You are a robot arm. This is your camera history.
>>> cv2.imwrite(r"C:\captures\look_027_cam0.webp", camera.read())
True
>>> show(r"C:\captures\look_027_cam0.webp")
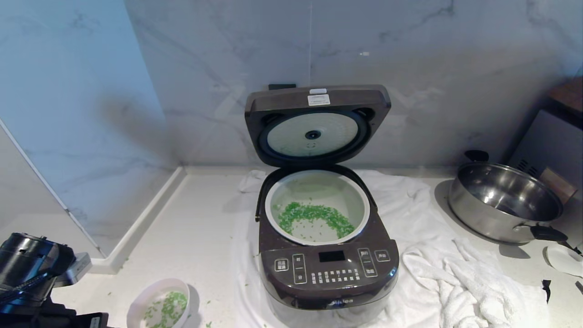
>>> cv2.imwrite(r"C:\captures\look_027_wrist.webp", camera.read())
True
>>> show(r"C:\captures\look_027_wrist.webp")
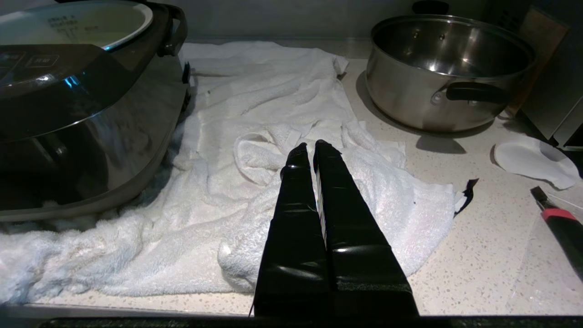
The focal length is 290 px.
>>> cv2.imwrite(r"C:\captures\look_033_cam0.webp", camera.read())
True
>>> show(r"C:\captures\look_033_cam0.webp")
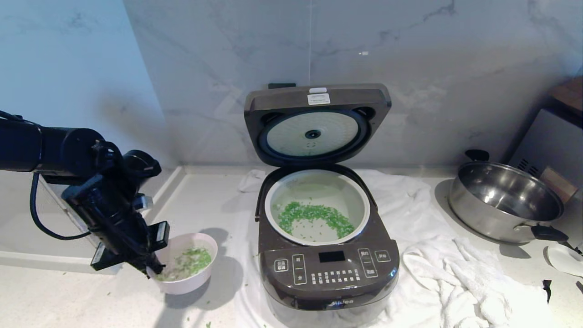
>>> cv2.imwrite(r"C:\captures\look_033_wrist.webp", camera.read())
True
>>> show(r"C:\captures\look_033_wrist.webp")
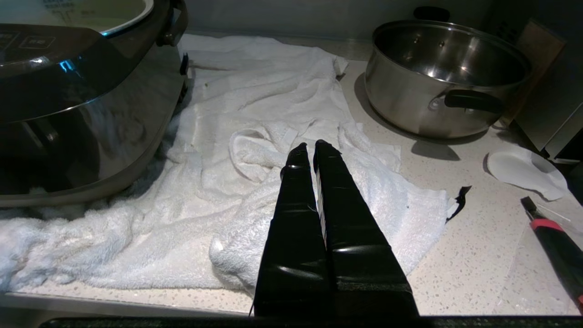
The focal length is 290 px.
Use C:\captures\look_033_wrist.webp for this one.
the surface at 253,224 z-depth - 280mm
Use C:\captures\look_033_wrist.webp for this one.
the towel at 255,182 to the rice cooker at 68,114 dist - 209mm
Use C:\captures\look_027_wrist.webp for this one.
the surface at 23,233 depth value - 332mm
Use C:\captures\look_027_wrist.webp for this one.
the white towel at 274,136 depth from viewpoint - 450mm
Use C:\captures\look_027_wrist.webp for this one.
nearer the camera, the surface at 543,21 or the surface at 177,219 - the surface at 177,219
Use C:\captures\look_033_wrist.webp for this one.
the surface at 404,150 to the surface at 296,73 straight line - 263mm
